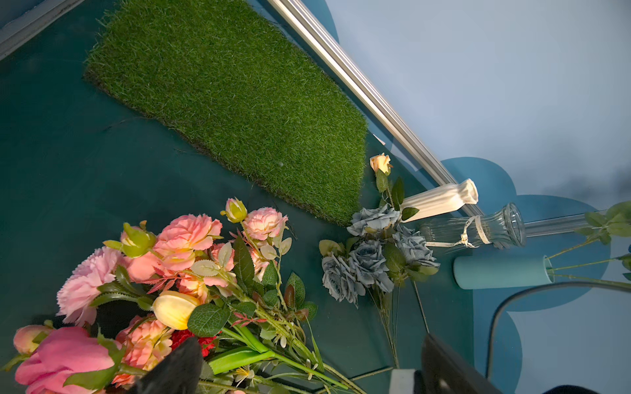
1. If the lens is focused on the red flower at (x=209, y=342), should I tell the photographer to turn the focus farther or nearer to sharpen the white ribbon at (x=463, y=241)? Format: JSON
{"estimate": "farther"}
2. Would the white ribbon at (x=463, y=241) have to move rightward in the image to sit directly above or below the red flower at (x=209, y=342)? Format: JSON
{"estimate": "no"}
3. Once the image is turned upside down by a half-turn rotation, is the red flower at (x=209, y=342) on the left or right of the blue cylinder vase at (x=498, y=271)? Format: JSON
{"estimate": "right"}
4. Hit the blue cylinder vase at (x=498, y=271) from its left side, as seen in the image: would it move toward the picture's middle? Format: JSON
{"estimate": "no"}
